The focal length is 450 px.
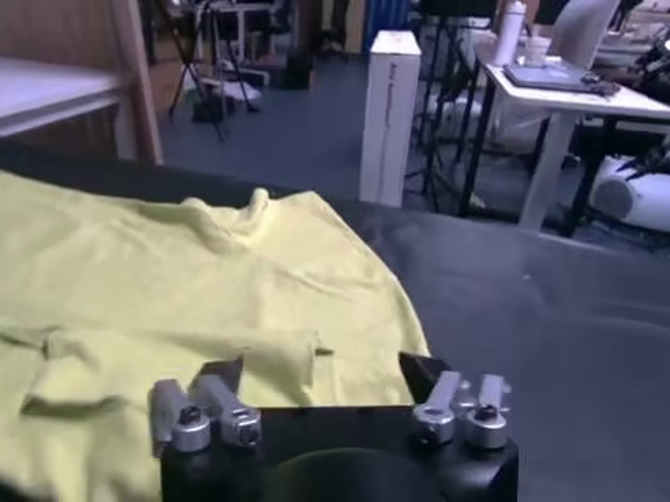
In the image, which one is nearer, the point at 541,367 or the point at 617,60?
the point at 541,367

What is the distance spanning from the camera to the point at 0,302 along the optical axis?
0.34 metres

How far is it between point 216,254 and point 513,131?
3414 millimetres

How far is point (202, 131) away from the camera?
3.47 metres

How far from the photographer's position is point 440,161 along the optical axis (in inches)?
122.87

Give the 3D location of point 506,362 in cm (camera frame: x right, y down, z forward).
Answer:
(12.4, 8.1, 33.5)

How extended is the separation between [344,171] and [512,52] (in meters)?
1.45

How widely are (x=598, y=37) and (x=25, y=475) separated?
2.37 meters

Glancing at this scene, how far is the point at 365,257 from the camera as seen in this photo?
440 mm

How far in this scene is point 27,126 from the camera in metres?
0.90

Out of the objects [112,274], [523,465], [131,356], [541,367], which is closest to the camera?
[523,465]

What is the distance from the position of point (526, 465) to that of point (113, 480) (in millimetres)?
228

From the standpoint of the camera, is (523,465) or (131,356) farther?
(131,356)

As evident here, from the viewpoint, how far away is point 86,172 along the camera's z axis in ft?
1.86

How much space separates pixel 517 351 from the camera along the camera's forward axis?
346mm

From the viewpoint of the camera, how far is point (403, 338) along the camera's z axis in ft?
1.13

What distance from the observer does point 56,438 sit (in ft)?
0.79

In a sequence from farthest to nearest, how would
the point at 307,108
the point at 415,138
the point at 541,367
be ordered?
the point at 307,108
the point at 415,138
the point at 541,367

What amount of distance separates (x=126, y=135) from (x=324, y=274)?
109.5 cm

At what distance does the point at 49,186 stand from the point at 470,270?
489 mm

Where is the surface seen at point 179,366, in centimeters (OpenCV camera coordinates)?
(-10.6, 7.8, 29.6)

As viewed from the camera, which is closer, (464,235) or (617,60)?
(464,235)

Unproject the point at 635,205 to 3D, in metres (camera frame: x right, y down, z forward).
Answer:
(1.487, -0.226, 2.341)
